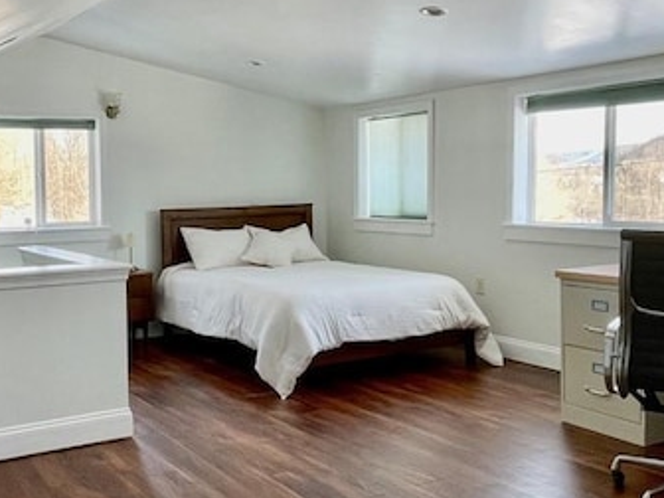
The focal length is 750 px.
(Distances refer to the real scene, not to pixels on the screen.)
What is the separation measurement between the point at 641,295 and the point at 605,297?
3.16 ft

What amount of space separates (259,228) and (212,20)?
2236 millimetres

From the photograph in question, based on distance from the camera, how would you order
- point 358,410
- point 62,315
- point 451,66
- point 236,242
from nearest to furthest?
point 62,315
point 358,410
point 451,66
point 236,242

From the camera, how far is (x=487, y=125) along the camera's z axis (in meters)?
5.59

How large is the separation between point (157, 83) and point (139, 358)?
2.27 meters

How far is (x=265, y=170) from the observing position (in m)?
6.72

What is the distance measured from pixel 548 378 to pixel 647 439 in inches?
50.2

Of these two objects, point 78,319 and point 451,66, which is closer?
point 78,319

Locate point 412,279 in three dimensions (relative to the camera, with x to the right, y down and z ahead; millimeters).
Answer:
(527, 203, 5273)

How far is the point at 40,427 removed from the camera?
3.39 metres

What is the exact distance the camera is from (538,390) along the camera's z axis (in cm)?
475

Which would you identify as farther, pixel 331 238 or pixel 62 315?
pixel 331 238

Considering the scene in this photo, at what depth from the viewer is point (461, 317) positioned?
5.21 m

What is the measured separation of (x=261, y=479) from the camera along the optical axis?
320cm

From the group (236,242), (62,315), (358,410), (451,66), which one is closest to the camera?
(62,315)

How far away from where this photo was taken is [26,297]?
3321 millimetres

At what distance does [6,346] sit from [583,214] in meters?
3.71

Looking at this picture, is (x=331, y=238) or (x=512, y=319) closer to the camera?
(x=512, y=319)

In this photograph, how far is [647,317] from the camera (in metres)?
2.96

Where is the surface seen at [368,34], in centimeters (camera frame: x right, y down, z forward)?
(21, -128, 452)

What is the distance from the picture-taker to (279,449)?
11.7ft

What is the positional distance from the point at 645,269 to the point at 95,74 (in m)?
4.36

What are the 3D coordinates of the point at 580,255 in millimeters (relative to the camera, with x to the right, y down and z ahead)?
(1545, 35, 5050)
